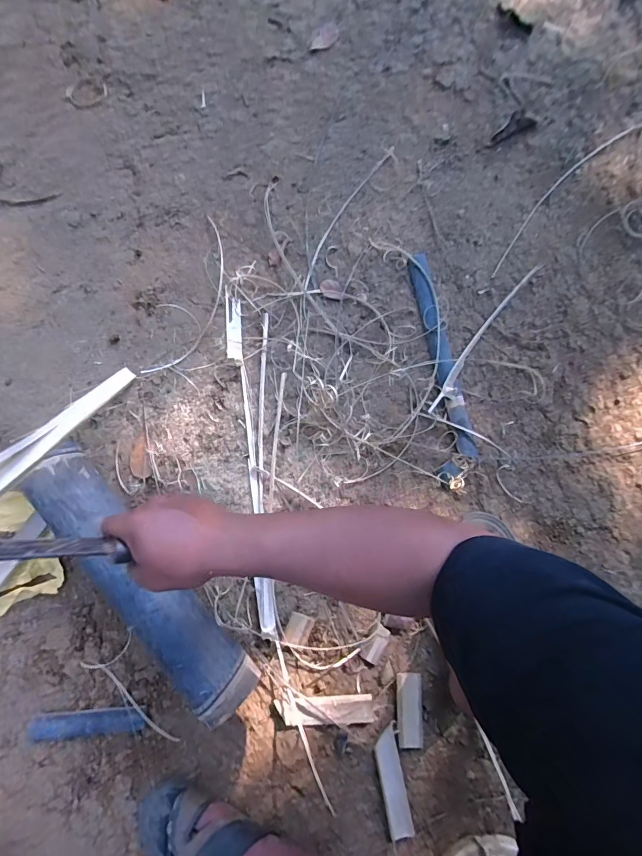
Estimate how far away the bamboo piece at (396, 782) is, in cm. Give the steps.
Edge pixels: (382, 732), (403, 839)
Actual size ≈ 16.0 cm
Size in the image = sqrt((403 - 382)^2 + (839 - 732)^2) = 109 px
Focal length ≈ 390 px
Distance = focal length * actual size / size in the image = 390 * 16.0 / 109 = 57.2 cm
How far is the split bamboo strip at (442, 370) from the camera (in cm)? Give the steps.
Edge pixels: (414, 256), (468, 458)
Actual size ≈ 36.8 cm
Size in the image = sqrt((468 - 414)^2 + (458 - 256)^2) = 209 px
Distance = focal length * actual size / size in the image = 390 * 36.8 / 209 = 68.7 cm
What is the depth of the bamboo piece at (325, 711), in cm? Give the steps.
Edge pixels: (277, 712), (374, 709)
Actual size ≈ 14.5 cm
Size in the image = sqrt((374 - 277)^2 + (712 - 709)^2) = 97 px
Distance = focal length * actual size / size in the image = 390 * 14.5 / 97 = 58.3 cm
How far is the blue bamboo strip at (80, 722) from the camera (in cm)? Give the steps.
Edge pixels: (28, 730), (143, 718)
Actual size ≈ 17.1 cm
Size in the image = sqrt((143 - 28)^2 + (730 - 718)^2) = 116 px
Distance = focal length * actual size / size in the image = 390 * 17.1 / 116 = 57.5 cm
